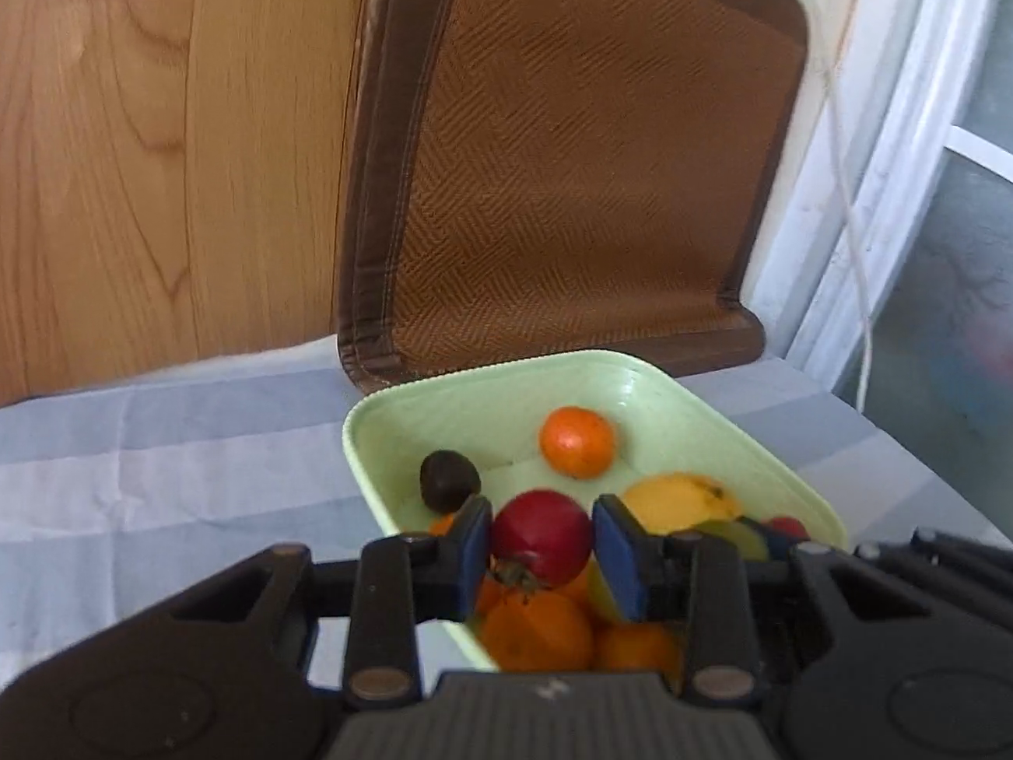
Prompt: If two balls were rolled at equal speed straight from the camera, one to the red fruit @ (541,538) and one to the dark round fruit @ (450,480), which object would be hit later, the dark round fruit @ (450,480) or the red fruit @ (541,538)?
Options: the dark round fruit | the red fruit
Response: the dark round fruit

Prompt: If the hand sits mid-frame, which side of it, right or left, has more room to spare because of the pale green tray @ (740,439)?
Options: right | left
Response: left

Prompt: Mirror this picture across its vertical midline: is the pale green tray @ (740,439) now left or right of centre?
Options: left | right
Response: left

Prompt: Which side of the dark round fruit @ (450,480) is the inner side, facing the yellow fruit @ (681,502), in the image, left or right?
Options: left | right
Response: right

